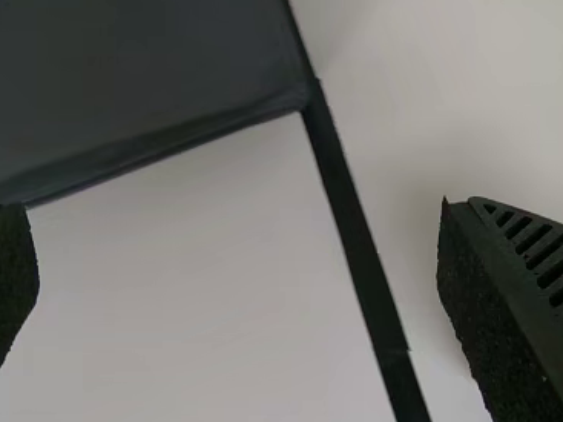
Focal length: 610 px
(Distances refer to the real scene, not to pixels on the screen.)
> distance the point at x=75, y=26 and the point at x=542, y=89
Straight-line distance, the point at x=75, y=26 to the point at x=542, y=89: 27.5 cm.
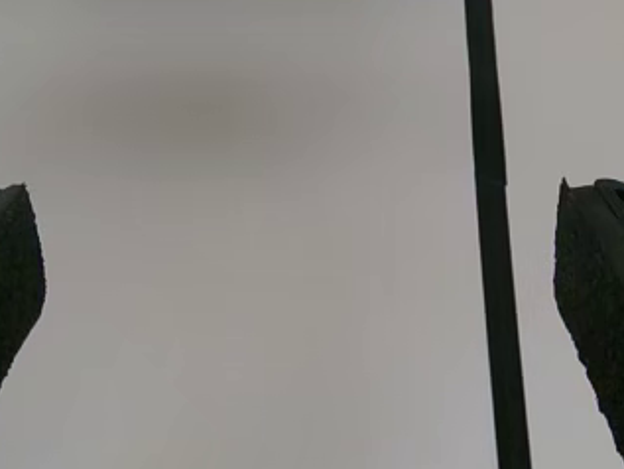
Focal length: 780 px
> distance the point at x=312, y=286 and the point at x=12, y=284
Straight-line distance, the point at x=312, y=286 to the point at x=12, y=284: 34.1 cm.
